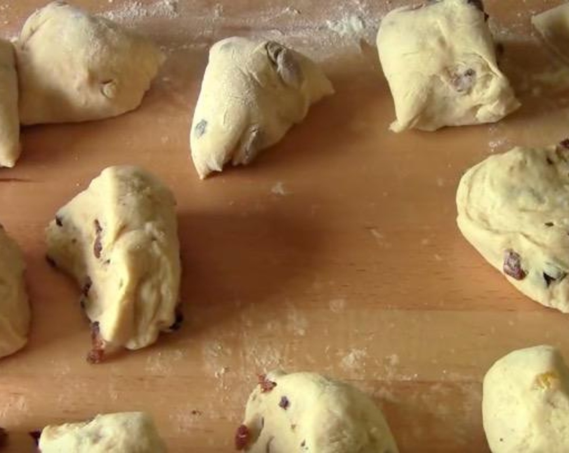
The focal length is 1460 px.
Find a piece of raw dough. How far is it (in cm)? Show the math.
Location: (122, 256)
Opposite edges: (110, 167), (132, 348)
Size in the image = √((132 - 110)² + (348 - 167)²) = 182 px
Actual size ≈ 7.6 cm
Depth = focal length · actual size / size in the image = 1460 · 7.6 / 182 = 61.0 cm
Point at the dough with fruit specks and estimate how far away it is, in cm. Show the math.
Location: (250, 101)
Opposite edges: (192, 157), (299, 53)
Size in the image = √((299 - 192)² + (157 - 53)²) = 149 px
Actual size ≈ 6.6 cm
Depth = focal length · actual size / size in the image = 1460 · 6.6 / 149 = 64.7 cm
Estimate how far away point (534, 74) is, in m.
0.669
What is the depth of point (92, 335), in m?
0.611
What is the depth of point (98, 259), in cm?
60.8
